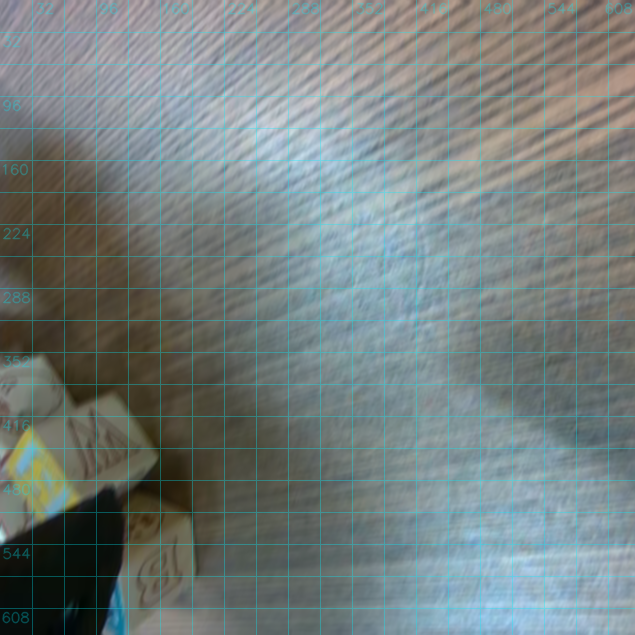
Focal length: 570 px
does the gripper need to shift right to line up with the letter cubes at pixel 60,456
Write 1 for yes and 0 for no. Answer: 0
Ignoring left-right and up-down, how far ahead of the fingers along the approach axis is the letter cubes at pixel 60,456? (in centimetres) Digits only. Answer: 6.8
